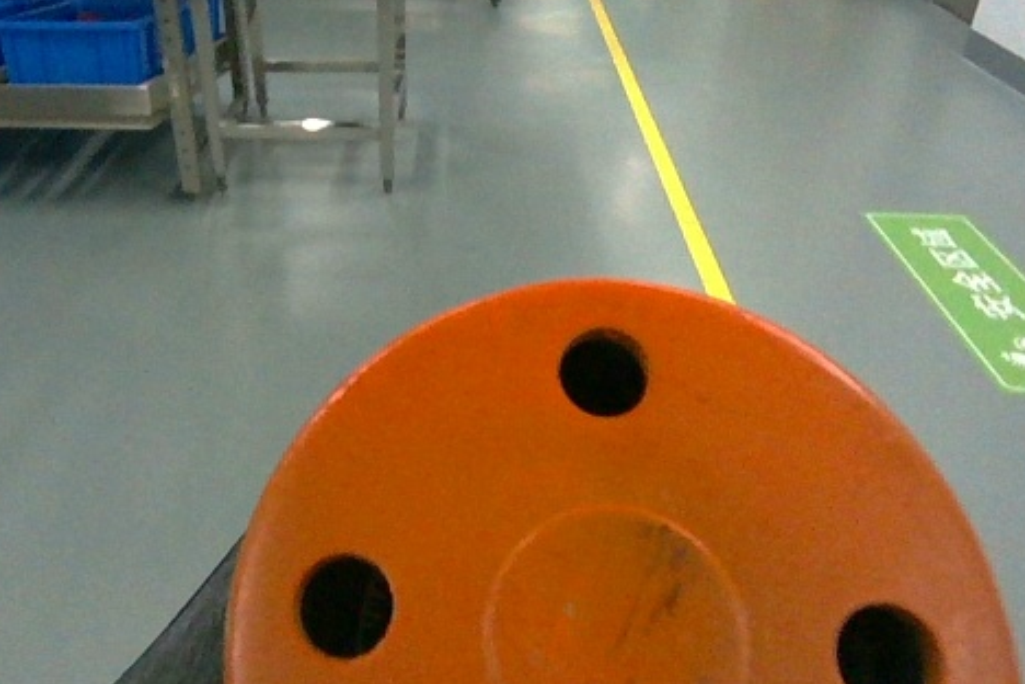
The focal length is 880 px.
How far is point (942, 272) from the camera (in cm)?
213.9
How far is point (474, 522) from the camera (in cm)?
7.8
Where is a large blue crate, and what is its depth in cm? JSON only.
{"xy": [95, 40], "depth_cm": 211.2}
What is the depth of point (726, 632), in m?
0.072
